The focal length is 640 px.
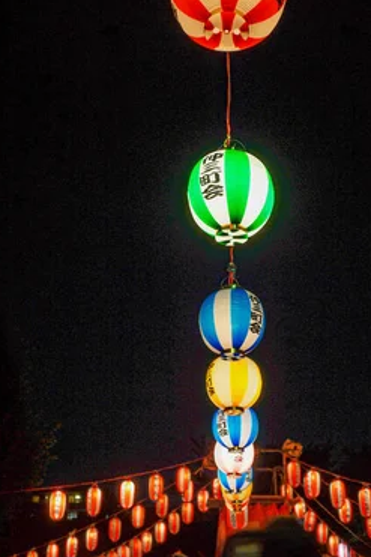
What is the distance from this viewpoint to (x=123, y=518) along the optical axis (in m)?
45.5

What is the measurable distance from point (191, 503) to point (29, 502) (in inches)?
602

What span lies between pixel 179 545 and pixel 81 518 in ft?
44.3

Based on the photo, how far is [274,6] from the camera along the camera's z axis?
20.1 feet

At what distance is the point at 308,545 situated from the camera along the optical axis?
293cm

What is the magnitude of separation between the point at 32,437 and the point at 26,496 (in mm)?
3362

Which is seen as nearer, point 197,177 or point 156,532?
point 197,177

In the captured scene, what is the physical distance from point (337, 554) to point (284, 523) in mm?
19914

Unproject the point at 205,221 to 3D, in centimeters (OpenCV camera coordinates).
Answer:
(24, -69, 767)

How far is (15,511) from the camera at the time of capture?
25.4m

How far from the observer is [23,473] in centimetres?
2448

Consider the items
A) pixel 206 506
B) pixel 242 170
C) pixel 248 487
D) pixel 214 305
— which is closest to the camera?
pixel 242 170

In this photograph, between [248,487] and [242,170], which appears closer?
[242,170]

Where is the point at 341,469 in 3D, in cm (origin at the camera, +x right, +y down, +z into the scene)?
(1208, 1473, 4844)

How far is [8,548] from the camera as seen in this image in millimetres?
30297

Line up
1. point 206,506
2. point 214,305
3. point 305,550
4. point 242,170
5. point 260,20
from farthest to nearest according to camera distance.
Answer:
point 206,506
point 214,305
point 242,170
point 260,20
point 305,550

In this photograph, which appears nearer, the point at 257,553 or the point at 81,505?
the point at 257,553

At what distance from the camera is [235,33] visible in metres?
6.18

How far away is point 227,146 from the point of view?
7684 mm

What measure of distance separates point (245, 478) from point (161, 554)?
2107cm

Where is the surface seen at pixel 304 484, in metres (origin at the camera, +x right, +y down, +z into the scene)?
(3.27, 5.66, 17.31)

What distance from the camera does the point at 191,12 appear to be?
242 inches

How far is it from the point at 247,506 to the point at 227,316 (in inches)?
371
